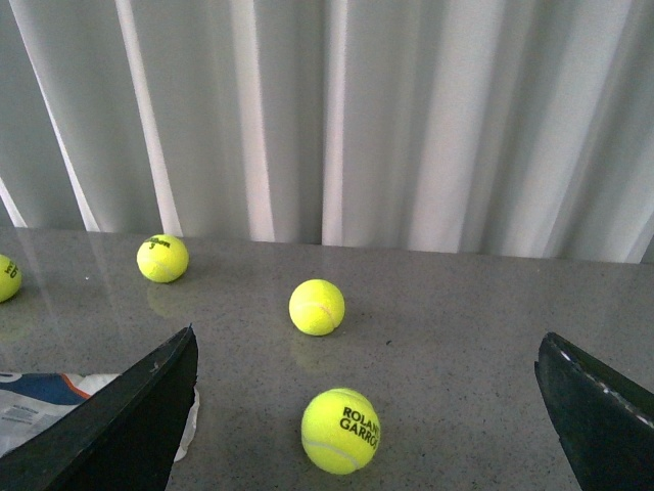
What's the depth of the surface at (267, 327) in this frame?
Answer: Approx. 20.3 inches.
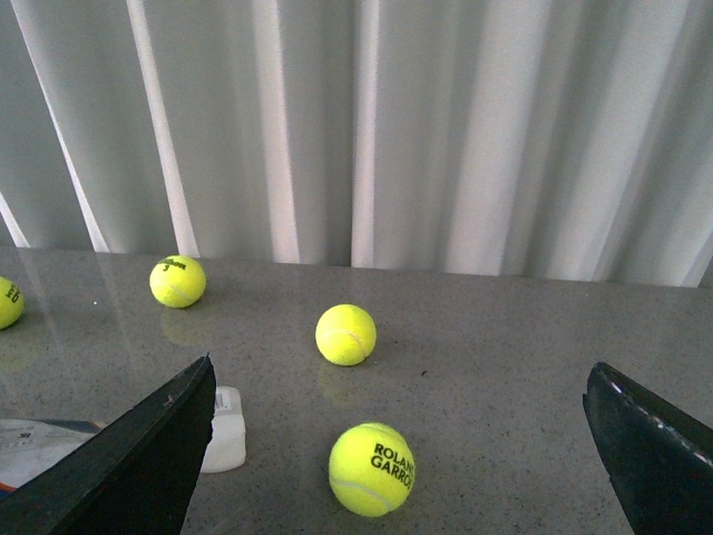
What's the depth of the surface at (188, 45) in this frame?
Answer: Approx. 21.6 inches.
